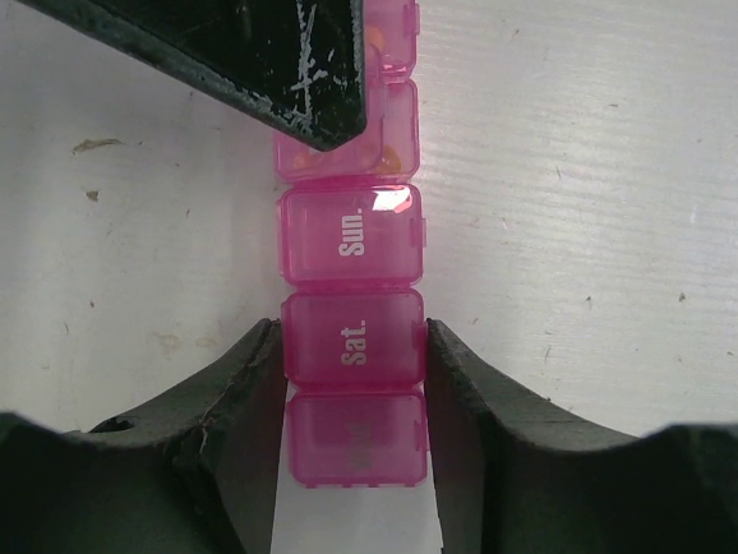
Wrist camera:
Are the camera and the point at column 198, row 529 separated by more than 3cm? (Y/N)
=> Y
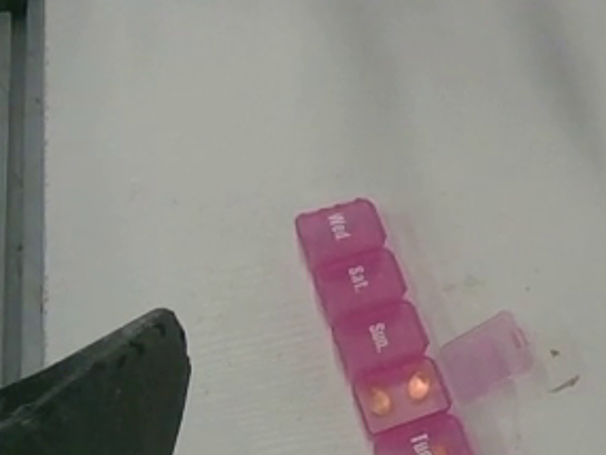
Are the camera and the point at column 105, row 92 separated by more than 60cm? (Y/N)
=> N
